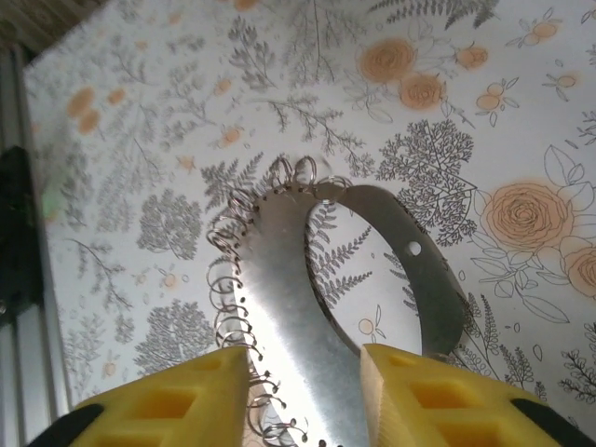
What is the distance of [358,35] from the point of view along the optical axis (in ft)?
0.928

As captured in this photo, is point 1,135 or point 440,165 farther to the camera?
point 1,135

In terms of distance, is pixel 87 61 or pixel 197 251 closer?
pixel 197 251

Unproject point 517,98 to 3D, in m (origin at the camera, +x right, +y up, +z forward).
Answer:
(0.131, 0.076, 0.218)

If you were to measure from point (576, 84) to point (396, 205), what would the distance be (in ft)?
0.409

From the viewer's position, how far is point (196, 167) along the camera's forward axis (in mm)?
292

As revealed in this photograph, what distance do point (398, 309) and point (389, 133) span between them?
11.5 cm

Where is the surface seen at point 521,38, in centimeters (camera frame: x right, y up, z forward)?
(14.2, 11.9, 23.2)

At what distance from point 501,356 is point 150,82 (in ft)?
1.215

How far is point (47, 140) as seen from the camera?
15.29 inches

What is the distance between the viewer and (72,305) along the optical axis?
286 mm

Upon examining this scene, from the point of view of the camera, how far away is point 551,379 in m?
0.163

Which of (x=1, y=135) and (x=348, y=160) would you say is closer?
(x=348, y=160)

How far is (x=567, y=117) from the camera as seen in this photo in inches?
8.01

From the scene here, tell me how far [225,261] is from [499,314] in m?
0.167

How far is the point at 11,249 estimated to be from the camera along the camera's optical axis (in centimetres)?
32.2

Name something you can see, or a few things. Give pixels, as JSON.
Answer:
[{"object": "keyring", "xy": [410, 252]}]

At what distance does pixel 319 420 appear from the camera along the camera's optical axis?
0.191 metres
